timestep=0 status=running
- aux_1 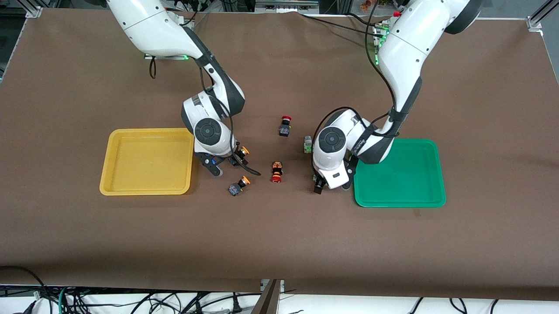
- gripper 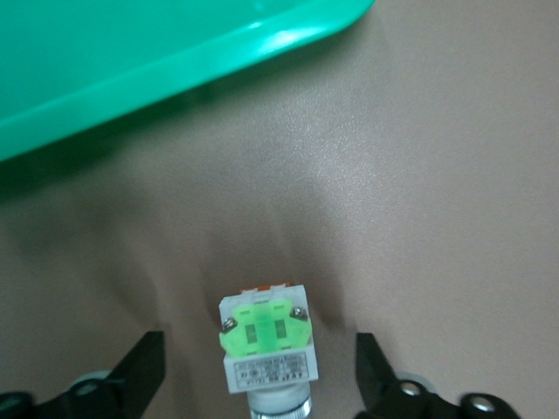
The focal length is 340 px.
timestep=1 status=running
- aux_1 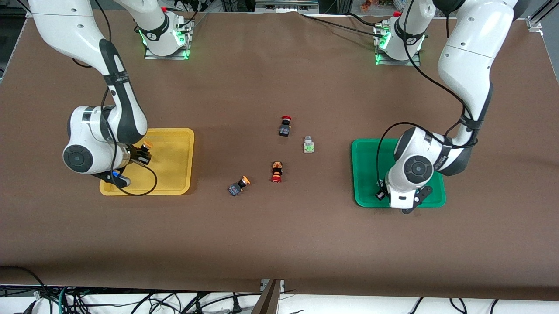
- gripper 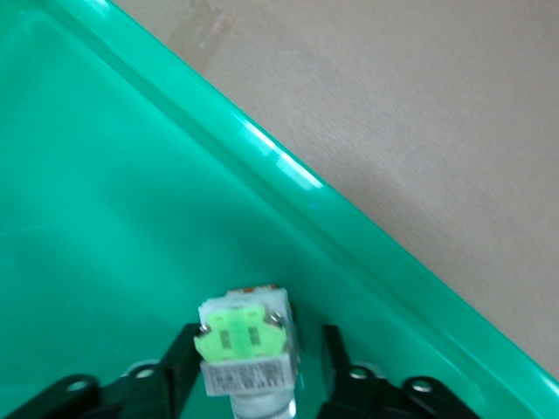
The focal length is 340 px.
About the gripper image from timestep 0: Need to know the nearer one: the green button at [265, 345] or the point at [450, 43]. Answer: The green button at [265, 345].
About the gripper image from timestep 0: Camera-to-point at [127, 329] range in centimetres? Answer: 16.6 cm.
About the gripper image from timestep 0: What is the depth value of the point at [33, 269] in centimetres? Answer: 16.4 cm.
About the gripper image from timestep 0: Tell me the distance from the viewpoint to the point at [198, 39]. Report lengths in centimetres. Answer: 15.5 cm.
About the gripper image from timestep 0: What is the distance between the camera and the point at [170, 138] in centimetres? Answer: 15.9 cm.
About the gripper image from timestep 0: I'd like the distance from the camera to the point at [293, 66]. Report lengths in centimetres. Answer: 15.6 cm.
